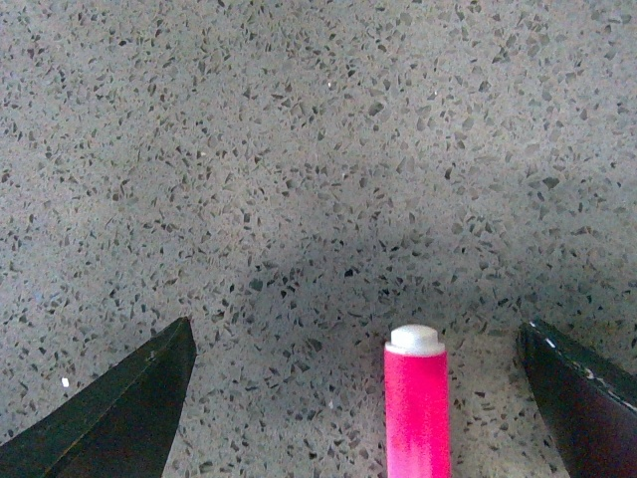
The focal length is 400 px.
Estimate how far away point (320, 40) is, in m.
0.11
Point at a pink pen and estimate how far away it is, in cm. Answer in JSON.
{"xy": [417, 408], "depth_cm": 8.8}
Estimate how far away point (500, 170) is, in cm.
10.1
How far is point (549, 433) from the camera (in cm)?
9.4
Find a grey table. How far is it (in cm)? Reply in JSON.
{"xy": [300, 149], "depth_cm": 10.9}
